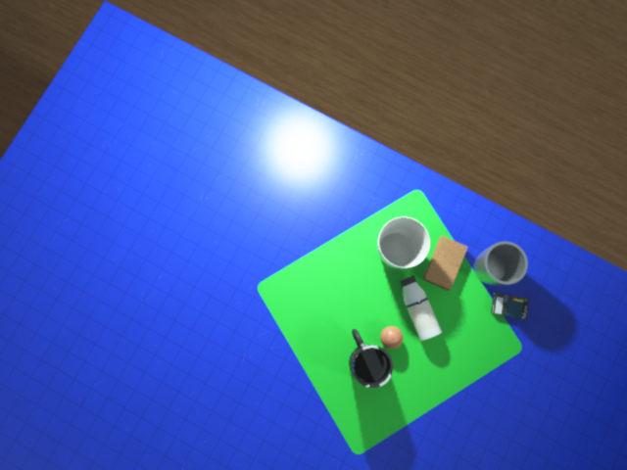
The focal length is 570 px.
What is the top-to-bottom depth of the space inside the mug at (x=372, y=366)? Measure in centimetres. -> 9
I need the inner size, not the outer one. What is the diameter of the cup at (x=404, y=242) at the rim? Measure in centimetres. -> 9
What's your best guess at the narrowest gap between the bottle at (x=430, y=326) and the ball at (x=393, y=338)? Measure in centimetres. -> 3
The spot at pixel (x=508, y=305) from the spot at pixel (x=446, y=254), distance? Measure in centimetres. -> 15
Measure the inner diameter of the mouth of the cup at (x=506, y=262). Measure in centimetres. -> 7
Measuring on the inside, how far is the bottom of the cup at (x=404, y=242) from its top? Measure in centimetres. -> 10
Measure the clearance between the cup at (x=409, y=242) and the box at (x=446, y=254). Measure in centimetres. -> 3
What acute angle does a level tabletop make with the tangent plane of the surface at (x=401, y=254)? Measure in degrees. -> 0
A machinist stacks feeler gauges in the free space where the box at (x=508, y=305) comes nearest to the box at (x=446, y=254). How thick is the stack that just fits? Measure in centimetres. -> 8
